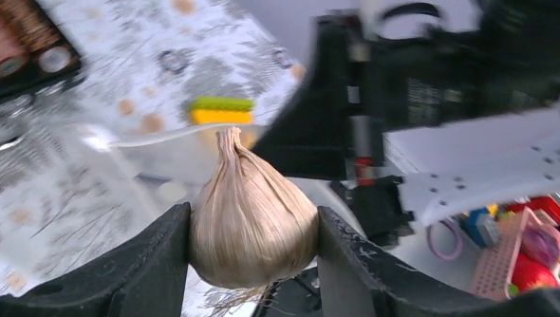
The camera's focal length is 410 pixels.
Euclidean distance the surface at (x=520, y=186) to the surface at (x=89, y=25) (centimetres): 56.0
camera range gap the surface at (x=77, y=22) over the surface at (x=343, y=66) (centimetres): 27.8
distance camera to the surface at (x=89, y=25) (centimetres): 52.6
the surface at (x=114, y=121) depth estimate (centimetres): 48.8
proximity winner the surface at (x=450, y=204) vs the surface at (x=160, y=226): surface at (x=160, y=226)
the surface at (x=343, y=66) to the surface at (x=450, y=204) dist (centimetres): 30.7
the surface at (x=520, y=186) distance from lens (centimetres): 45.9
